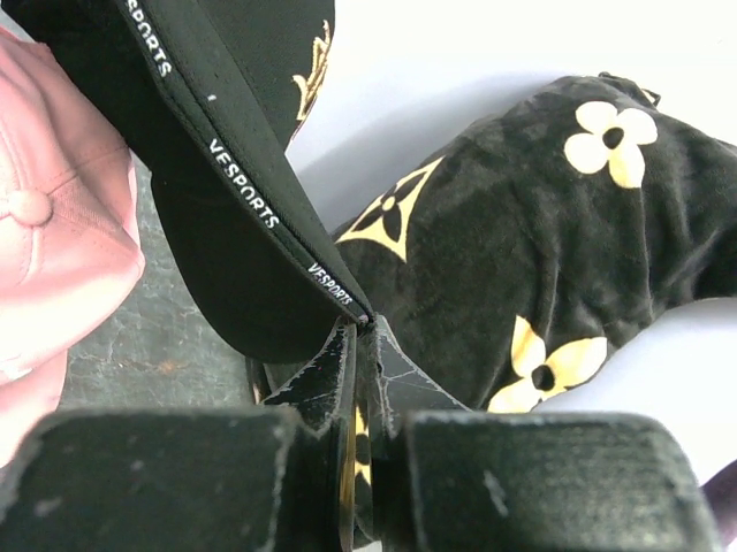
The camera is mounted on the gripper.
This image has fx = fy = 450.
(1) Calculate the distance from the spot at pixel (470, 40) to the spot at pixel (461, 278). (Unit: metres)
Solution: 0.346 m
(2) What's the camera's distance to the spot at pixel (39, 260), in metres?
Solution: 0.193 m
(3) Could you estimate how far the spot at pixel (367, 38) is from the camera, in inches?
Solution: 22.7 in
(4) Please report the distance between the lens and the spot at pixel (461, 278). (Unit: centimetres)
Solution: 45.8 cm
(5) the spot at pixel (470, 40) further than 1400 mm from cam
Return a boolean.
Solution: false
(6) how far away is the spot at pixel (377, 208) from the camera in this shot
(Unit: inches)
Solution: 21.5 in
